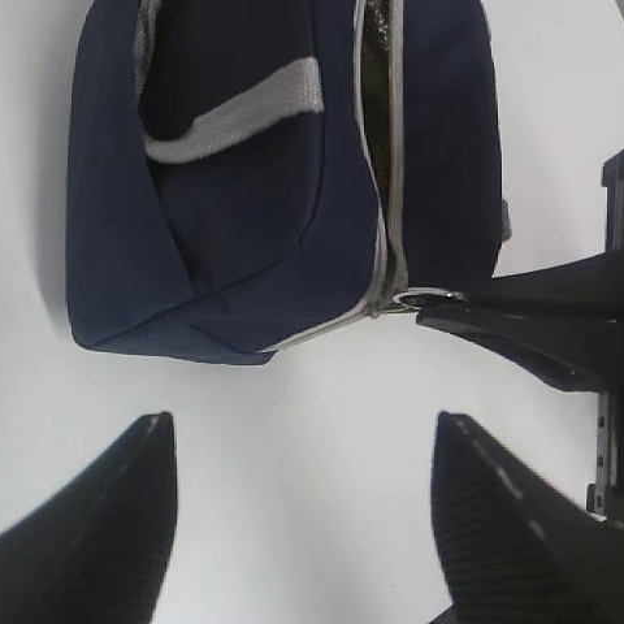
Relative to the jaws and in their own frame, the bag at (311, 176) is 0.6 centimeters to the right, 3.4 centimeters up and 12.0 centimeters forward.
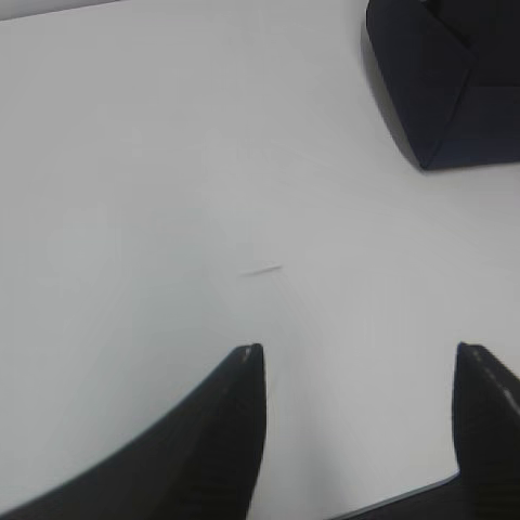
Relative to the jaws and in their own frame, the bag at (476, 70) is 9.4 centimeters to the right, 5.2 centimeters up and 31.2 centimeters forward.
